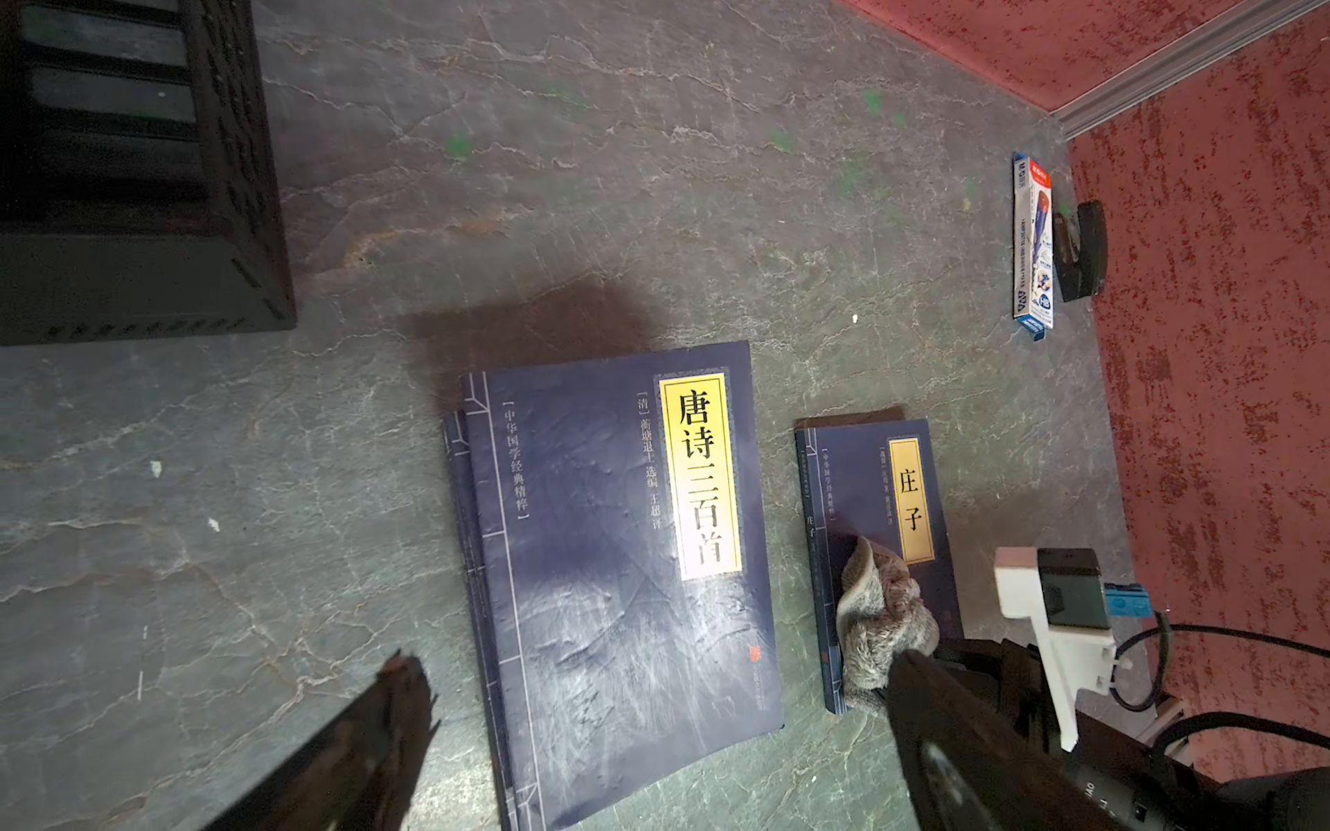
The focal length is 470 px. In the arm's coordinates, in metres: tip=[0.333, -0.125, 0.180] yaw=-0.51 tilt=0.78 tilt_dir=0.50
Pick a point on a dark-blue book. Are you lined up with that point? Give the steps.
Dark-blue book: at (864, 489)
Where the gripper would land if it went straight down: (530, 583)
Gap right in the picture ≈ 0.258 m
Gap up in the picture ≈ 0.039 m
Picture right, in the arm's axes = (cos(yaw), sin(yaw)) = (cos(-0.51), sin(-0.51)) = (0.873, -0.488)
Picture up, in the arm's axes = (-sin(yaw), cos(yaw)) = (0.488, 0.873)
Move = gap right × picture right + gap up × picture up = 0.258 × (0.873, -0.488) + 0.039 × (0.488, 0.873) = (0.244, -0.092) m
New position = tip + move = (0.333, -0.125) + (0.244, -0.092) = (0.577, -0.217) m
Distance to move = √(0.244² + (-0.092)²) = 0.261 m
Lined up (within 0.02 m)? 0.261 ≥ 0.02, so no
